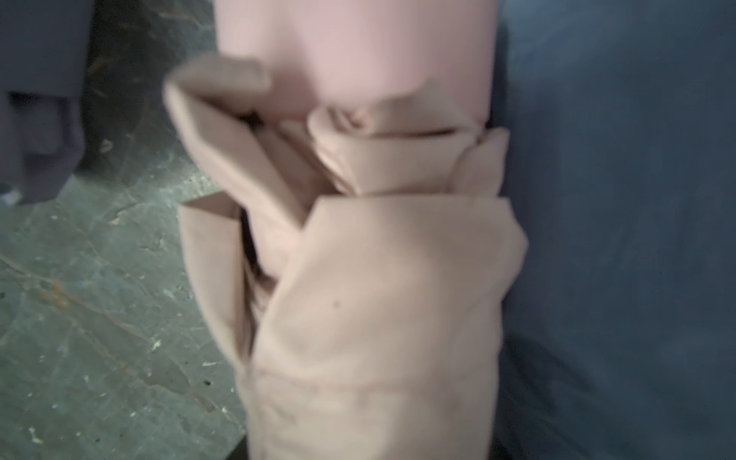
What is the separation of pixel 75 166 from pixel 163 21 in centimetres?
5.2

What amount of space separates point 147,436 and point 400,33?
0.562 feet

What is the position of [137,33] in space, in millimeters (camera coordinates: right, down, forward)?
(-68, -53, 78)

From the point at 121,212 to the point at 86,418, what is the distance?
0.09m

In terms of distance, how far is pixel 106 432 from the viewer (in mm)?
112

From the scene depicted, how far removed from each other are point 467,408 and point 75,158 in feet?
0.41

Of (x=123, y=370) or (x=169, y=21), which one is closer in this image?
(x=169, y=21)

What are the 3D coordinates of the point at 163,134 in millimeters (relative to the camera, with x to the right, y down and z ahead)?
(-66, -27, 85)

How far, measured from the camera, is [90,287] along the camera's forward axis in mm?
96

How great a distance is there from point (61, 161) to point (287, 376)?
3.63 inches

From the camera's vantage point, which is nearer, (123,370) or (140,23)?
(140,23)

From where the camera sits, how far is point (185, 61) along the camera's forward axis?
8.0 centimetres

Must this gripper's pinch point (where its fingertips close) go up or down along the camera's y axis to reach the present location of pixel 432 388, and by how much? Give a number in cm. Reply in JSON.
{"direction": "up", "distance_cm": 2.2}

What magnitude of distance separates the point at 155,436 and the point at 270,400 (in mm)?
111

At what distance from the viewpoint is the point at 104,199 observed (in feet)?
0.29

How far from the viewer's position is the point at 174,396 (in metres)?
0.11

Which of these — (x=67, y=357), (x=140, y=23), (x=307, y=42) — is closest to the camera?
(x=307, y=42)

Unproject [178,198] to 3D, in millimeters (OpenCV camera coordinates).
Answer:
(-64, -8, 90)

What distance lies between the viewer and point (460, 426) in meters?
0.05

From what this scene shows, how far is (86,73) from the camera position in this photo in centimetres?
8.0

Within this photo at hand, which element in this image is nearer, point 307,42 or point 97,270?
point 307,42

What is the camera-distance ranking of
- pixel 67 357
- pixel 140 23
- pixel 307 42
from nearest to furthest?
pixel 307 42
pixel 140 23
pixel 67 357

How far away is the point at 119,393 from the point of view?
107 mm

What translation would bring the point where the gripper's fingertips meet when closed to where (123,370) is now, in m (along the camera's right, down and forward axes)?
(-0.098, 0.006, 0.010)

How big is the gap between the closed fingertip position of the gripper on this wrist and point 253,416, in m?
0.05

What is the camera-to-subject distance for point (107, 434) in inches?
4.41
